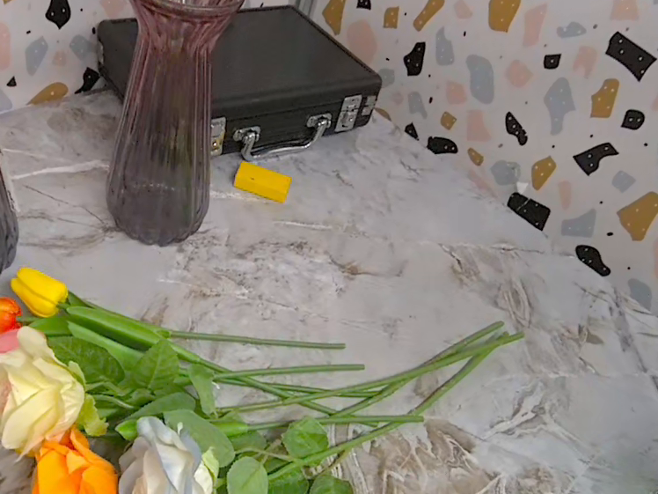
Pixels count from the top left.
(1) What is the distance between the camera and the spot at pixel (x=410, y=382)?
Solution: 21.7 in.
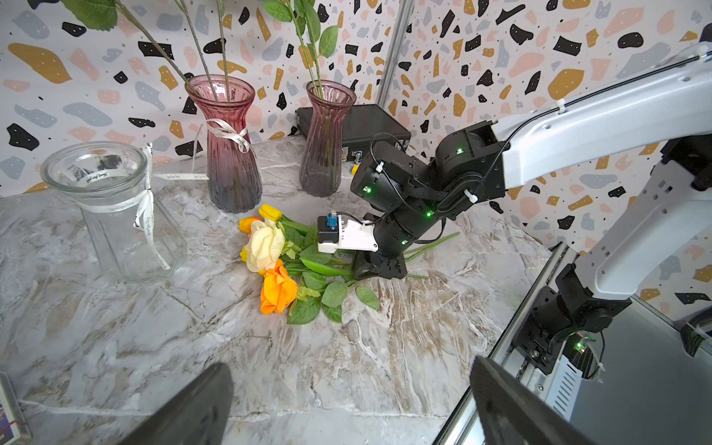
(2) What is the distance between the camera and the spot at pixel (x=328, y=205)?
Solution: 23.0 in.
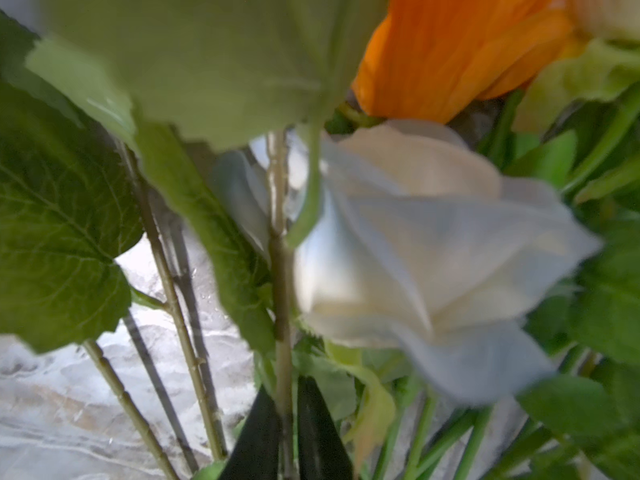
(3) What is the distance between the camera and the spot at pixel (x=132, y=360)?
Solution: 4.5 in.
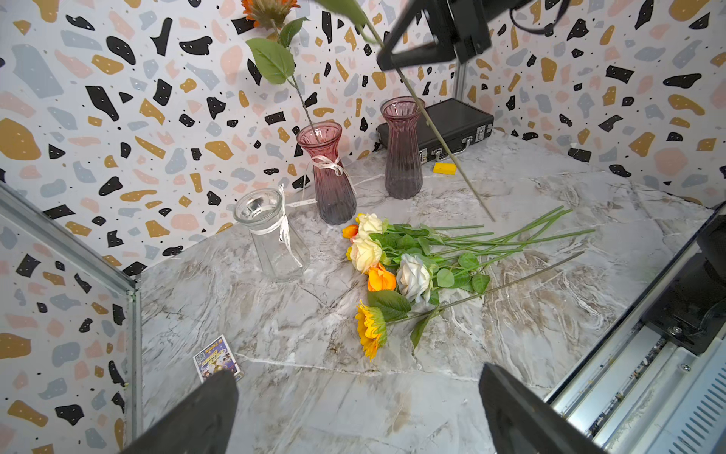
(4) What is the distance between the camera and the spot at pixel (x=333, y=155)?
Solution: 21.3 in.
